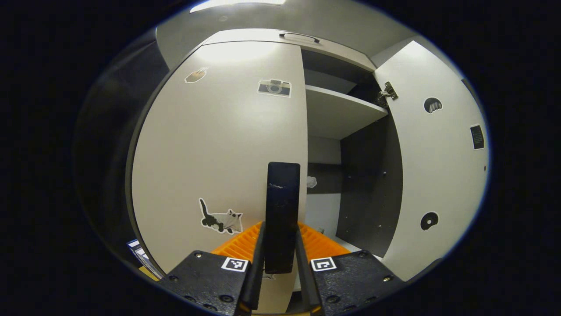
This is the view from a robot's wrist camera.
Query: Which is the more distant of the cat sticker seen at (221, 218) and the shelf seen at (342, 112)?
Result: The shelf.
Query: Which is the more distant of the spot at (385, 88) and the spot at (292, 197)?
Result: The spot at (385, 88).
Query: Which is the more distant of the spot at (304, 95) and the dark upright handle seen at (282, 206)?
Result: The spot at (304, 95).
